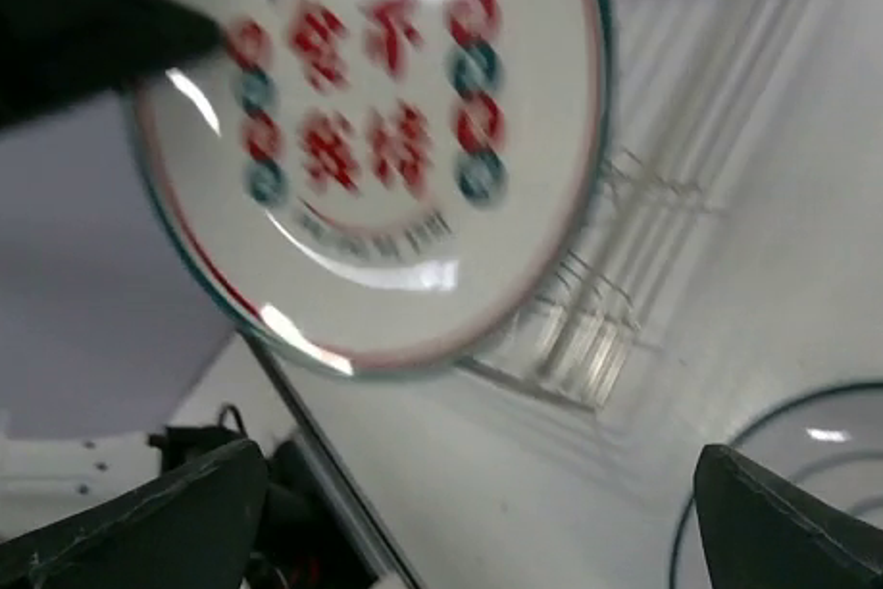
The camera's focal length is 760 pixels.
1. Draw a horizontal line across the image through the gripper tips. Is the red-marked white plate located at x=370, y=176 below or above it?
The red-marked white plate located at x=370, y=176 appears above the gripper tips in the image.
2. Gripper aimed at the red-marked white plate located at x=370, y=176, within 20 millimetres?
No.
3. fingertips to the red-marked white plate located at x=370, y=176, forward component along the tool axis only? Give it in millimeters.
Moving straight along its axis, the tool tip reaches the level of the red-marked white plate located at x=370, y=176 after 139 millimetres.
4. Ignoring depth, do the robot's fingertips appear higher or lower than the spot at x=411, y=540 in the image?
In the image, the robot's fingertips appear higher than the spot at x=411, y=540.
